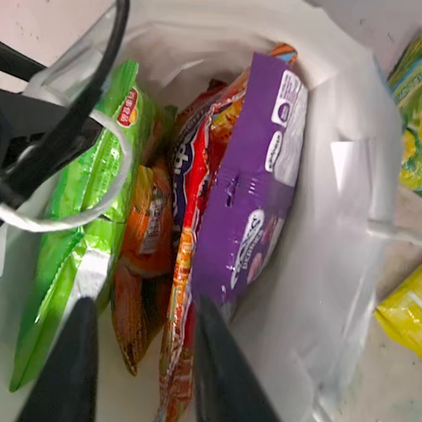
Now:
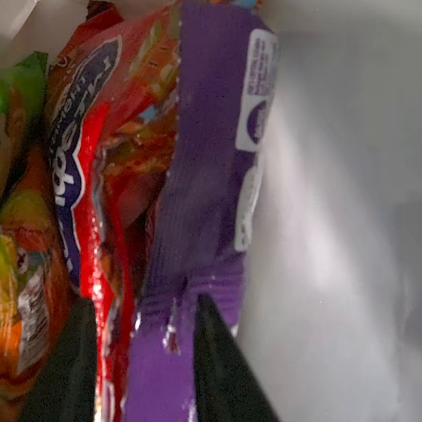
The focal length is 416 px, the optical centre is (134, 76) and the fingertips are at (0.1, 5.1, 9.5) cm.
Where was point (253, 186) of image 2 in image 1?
[281, 141]
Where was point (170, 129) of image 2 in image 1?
[240, 106]
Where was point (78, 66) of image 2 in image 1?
[197, 109]
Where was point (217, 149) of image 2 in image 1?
[261, 118]
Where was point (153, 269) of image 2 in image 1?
[224, 161]
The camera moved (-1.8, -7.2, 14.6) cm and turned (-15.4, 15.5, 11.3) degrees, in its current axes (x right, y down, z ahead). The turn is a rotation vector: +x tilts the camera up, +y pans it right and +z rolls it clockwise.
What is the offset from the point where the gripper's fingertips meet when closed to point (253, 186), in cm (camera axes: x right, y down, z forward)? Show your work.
Same point in image 1: (281, 141)
Lens distortion: small
Corrected for the turn = (281, 141) rotated by (15.4, -15.5, -11.3) degrees = (161, 10)
Parallax in y = 10 − 186 = -176 px
Pixels from centre = 10 − 76 = -66 px
Depth = (focal length × move down − pixels from centre × move ahead) ÷ parallax = (416 × (-7.2) − (-66) × 14.6) ÷ (-176) = (-2995.2 − (-963.6)) ÷ (-176) = -2031.6 ÷ (-176) = 11.5 cm
Right of the camera ≈ 3.3 cm
Down from the camera ≈ 2.8 cm
Offset = (right, down, depth) − fingertips = (3.3, 2.8, 11.5) − (0.1, 5.1, 9.5) = (3.2, -2.3, 2.0) cm
Would closing now pinch that exact spot? no
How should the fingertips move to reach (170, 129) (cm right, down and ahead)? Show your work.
Same point in image 1: (240, 106)
Lens distortion: small
Corrected for the turn = (240, 106) rotated by (15.4, -15.5, -11.3) degrees = (119, -16)
Parallax in y = -16 − 129 = -145 px
Pixels from centre = -16 − 76 = -92 px
Depth = (focal length × move down − pixels from centre × move ahead) ÷ parallax = (416 × (-7.2) − (-92) × 14.6) ÷ (-145) = (-2995.2 − (-1343.2)) ÷ (-145) = -1652 ÷ (-145) = 11.4 cm
Right of the camera = (x − centre x) × depth ÷ focal length = (170 − 134) × 11.4 ÷ 416 = 1.0 cm
Down from the camera = (y − centre y) × depth ÷ focal length = (129 − 76) × 11.4 ÷ 416 = 1.5 cm
Offset = (right, down, depth) − fingertips = (1.0, 1.5, 11.4) − (0.1, 5.1, 9.5) = (0.9, -3.6, 1.9) cm
Would closing now pinch that exact spot? no
